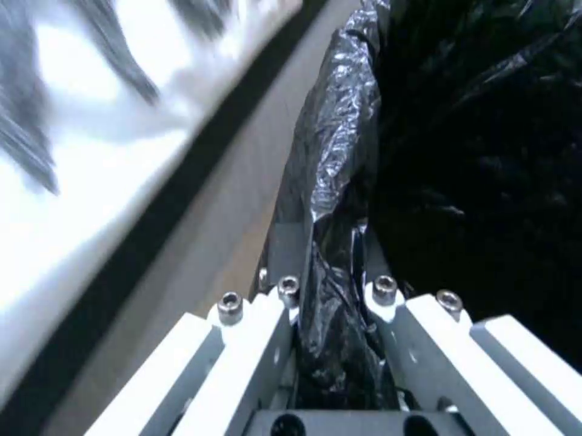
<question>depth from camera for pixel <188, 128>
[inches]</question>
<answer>12 in</answer>
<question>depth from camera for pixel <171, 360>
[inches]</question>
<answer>3 in</answer>
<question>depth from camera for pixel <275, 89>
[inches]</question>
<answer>21 in</answer>
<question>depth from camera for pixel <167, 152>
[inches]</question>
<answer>11 in</answer>
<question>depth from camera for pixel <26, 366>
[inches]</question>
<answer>9 in</answer>
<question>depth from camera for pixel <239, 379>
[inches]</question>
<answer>3 in</answer>
